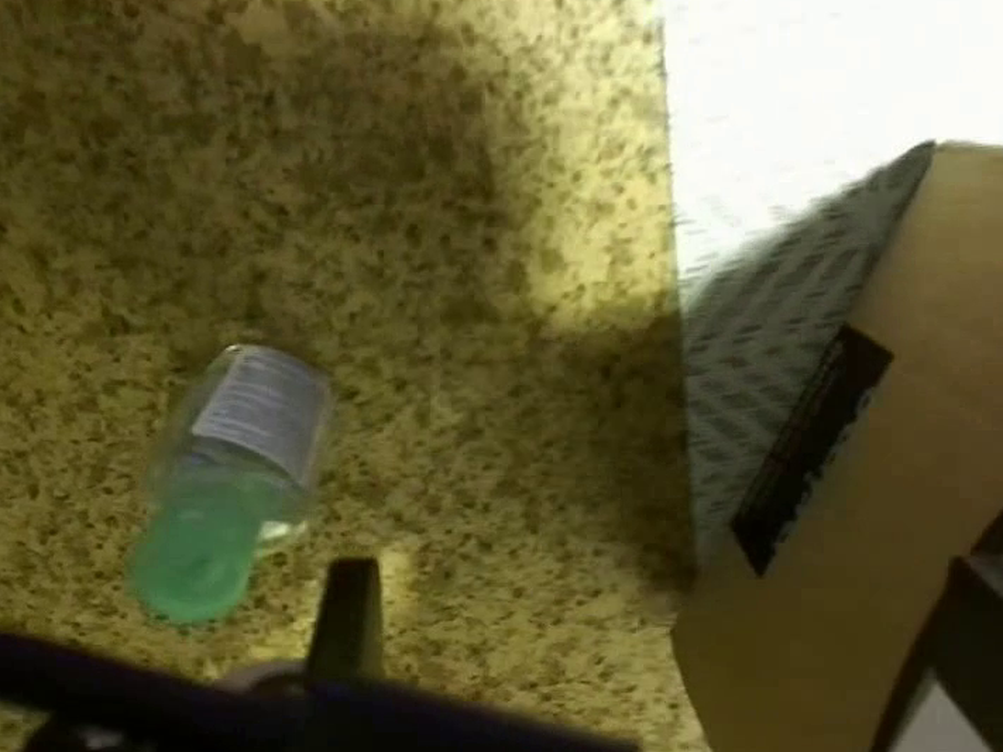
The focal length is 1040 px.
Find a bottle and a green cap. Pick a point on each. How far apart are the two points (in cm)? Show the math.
Bottle: pixel (233, 474), depth ≈ 22.4 cm
Green cap: pixel (196, 545), depth ≈ 20.7 cm
Gap in the image plane ≈ 1.5 cm
Depth gap = 22.4 − 20.7 = 1.7 cm
Straight-line distance = √(gap in the image plane² + depth gap²) = √(1.5² + 1.7²) = 2.3 cm
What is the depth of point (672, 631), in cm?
34.4
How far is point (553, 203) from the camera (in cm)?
28.8
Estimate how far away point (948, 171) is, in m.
0.28
